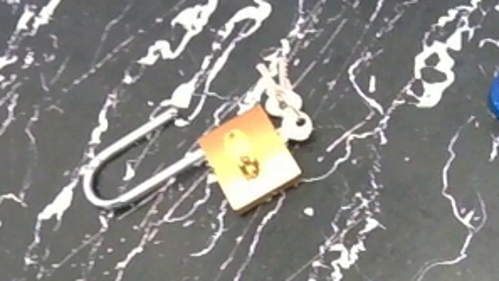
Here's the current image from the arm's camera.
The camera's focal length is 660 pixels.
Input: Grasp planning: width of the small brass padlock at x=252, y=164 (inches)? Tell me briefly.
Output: Side to side, the width of the small brass padlock at x=252, y=164 is about 1.8in.
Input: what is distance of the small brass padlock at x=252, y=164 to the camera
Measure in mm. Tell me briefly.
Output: Measured from the camera, the small brass padlock at x=252, y=164 is 391mm away.
